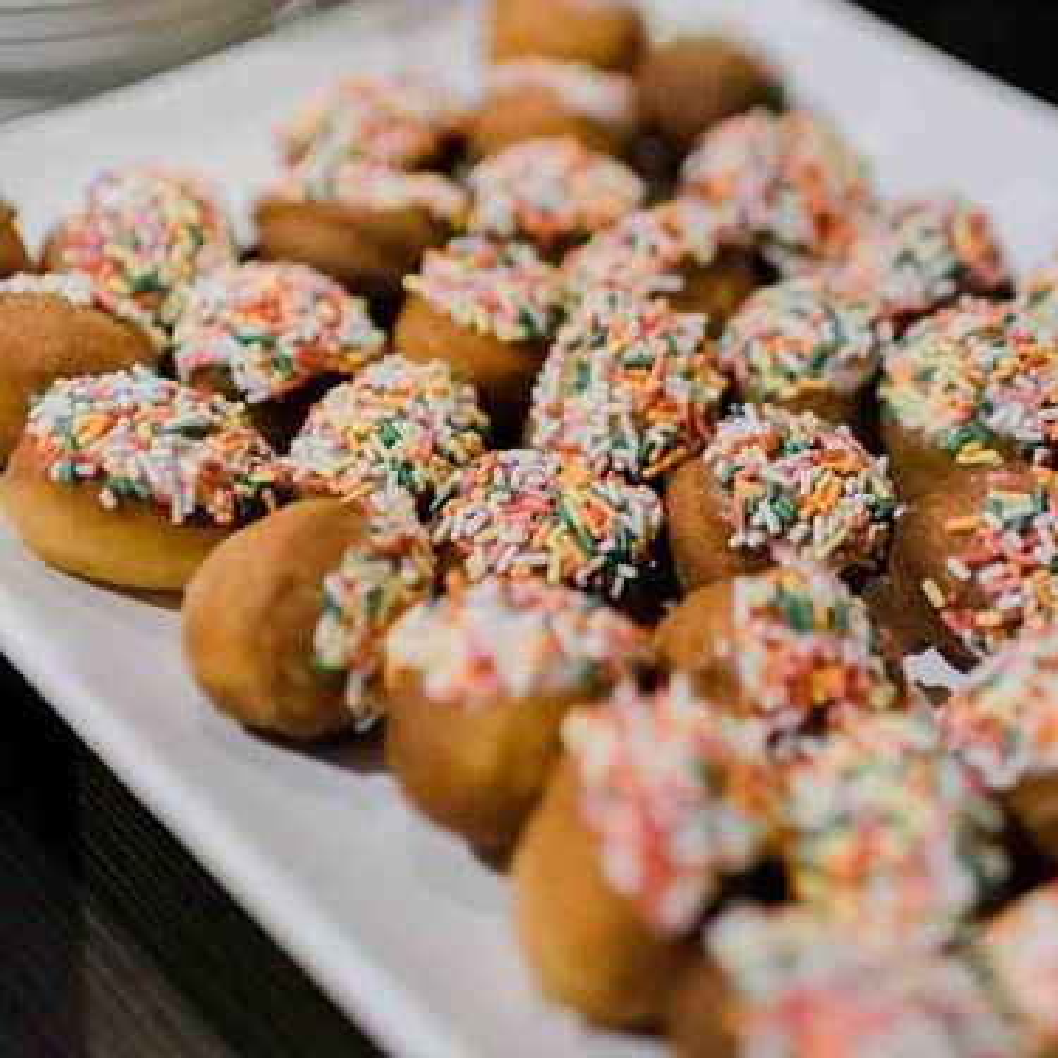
Question: How far does the round pastry at 636,847 lie from the point of view of this shot (mm)?
Answer: 460 mm

Question: How far does the sprinkled donut hole at 1011,557 lie from the point of view of this shot (mm)?
Answer: 528 mm

Question: How far does the spot at pixel 588,746 lie from the point of view of this shot (mm)?
Answer: 473 mm

Question: How far does the spot at pixel 413,387 lie from the point of view of this shot (mm)?
Answer: 572 mm

